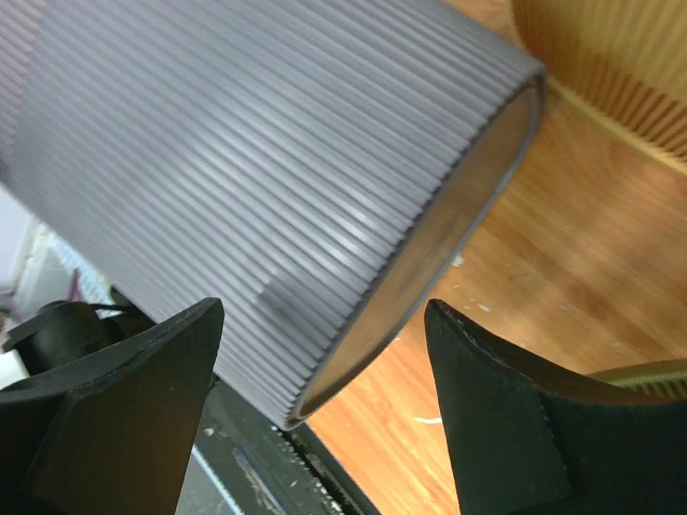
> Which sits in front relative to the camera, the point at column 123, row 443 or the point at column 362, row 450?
The point at column 123, row 443
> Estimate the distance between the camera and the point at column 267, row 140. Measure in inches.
~5.6 inches
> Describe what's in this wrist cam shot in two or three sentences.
A large grey ribbed object, open at the end facing the camera's right, sits between two dark gripper fingers at the bottom of the frame. Below it is a wood-grain surface with a few small pale specks, and yellowish ribbed items are partly visible at the right edge. The lower left shows a dark edge and some blurry background clutter.
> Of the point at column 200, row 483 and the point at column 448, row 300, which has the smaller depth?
The point at column 448, row 300
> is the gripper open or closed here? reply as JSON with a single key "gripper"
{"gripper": "open"}
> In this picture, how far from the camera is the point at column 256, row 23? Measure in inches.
~5.7 inches
